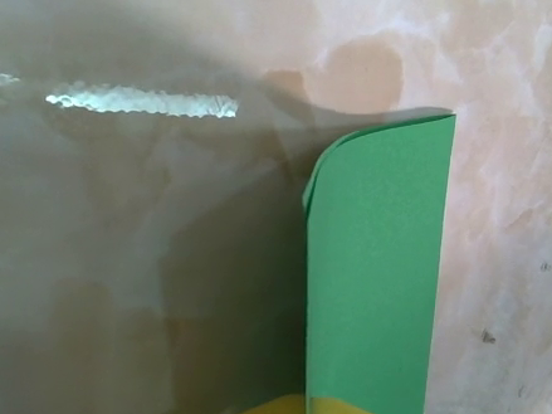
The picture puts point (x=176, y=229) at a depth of 8.0 centimetres.
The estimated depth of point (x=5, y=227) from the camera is 6.3 centimetres.
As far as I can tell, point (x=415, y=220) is 10.6 centimetres from the camera.
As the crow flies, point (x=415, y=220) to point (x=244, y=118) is 4.5 centimetres.
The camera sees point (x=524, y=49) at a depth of 14.7 centimetres.
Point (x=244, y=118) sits 8.4 centimetres from the camera.
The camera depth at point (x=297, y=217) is 9.8 centimetres.
